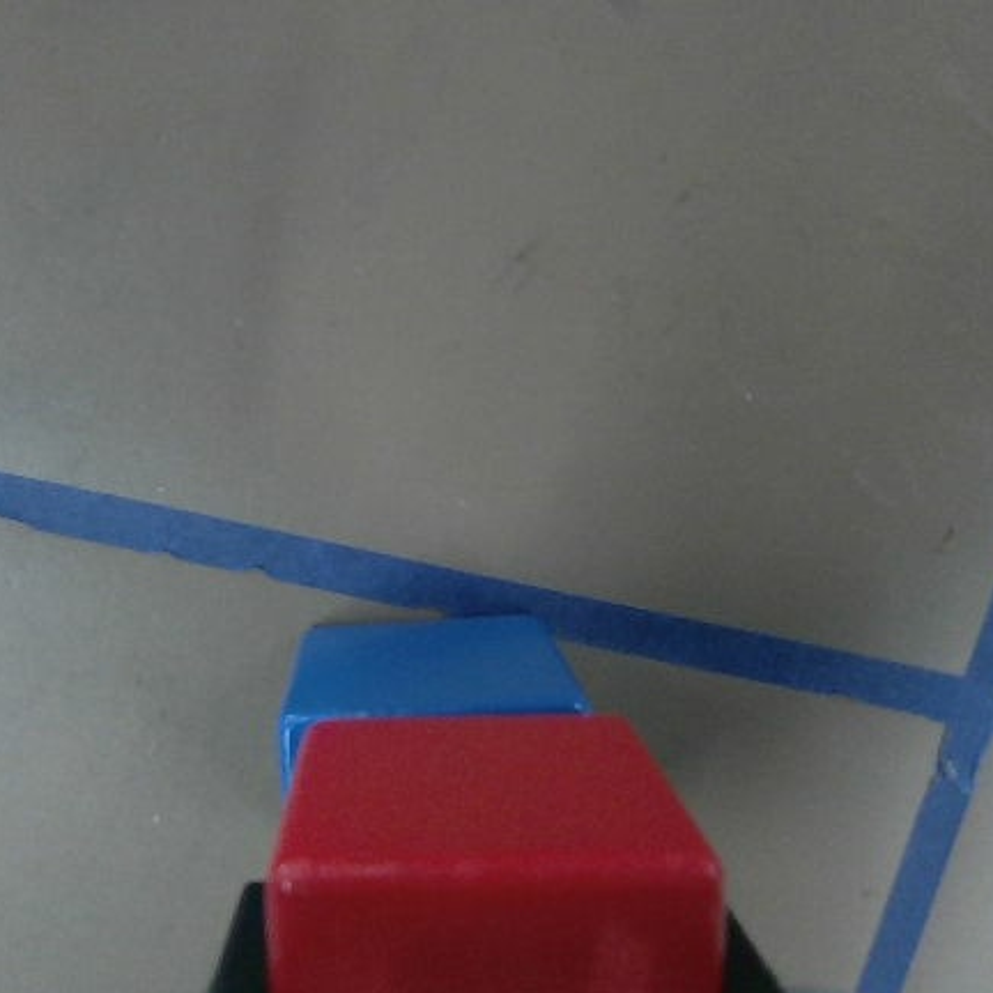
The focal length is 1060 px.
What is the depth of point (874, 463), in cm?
20.9
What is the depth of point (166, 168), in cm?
19.5
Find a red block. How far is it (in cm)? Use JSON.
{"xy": [495, 886], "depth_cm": 11.7}
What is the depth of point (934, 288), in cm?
20.2
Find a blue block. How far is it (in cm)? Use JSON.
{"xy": [474, 665], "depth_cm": 18.6}
